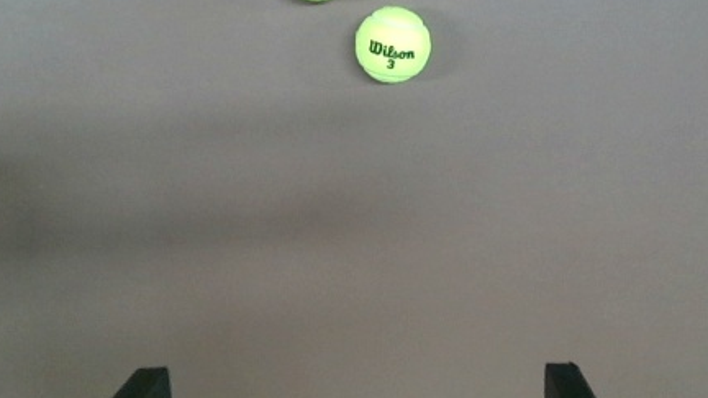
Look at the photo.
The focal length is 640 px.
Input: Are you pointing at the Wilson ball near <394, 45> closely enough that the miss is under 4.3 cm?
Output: No
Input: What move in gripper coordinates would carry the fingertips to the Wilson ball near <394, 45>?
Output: Right: 0.9 cm, up: 10.1 cm, forward: 39.9 cm
